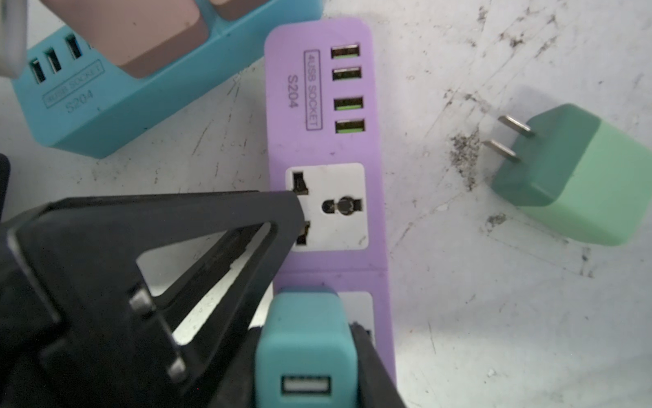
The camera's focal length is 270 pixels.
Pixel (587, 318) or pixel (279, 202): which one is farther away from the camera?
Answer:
Pixel (587, 318)
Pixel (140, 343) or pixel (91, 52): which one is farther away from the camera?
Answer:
Pixel (91, 52)
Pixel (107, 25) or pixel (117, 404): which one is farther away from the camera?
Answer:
Pixel (107, 25)
